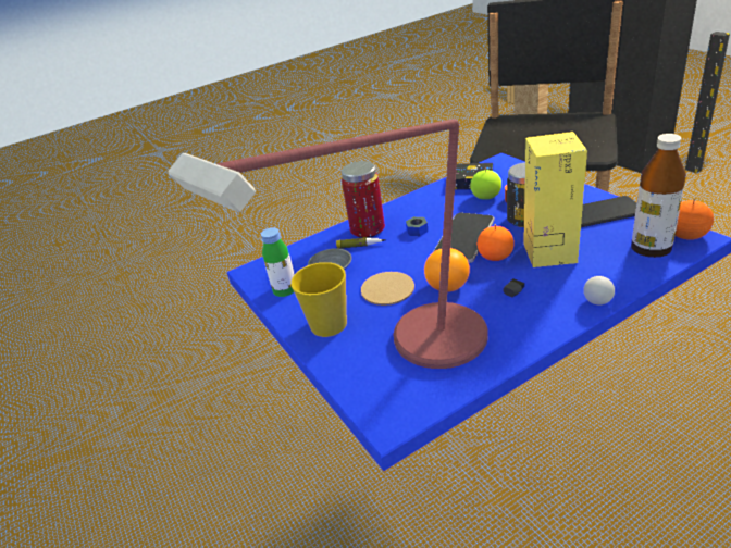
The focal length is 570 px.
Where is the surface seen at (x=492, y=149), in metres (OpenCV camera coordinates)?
(0.418, -0.412, 1.912)

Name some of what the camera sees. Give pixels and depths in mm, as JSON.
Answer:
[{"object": "nut", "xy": [417, 226], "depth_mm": 1097}, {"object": "phone", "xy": [467, 233], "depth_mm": 1076}, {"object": "coaster", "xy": [387, 288], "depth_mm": 975}]

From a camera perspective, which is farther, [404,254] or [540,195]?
[404,254]

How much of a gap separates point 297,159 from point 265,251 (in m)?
0.428

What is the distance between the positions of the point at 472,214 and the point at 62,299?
1.968m

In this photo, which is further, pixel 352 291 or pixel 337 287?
pixel 352 291

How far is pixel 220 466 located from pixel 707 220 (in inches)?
50.90

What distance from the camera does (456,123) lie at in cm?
71.0

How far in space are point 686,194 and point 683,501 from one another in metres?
1.485

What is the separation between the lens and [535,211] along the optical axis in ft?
2.993

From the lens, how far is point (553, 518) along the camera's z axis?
4.345 ft

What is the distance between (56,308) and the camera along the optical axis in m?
2.342

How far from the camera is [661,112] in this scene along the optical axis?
2.465 meters

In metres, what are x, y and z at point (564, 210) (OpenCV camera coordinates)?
(0.311, -0.100, 0.910)

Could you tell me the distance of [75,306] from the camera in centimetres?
233.5

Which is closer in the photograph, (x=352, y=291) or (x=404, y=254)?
(x=352, y=291)

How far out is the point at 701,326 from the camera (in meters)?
1.759

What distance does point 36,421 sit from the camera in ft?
5.931
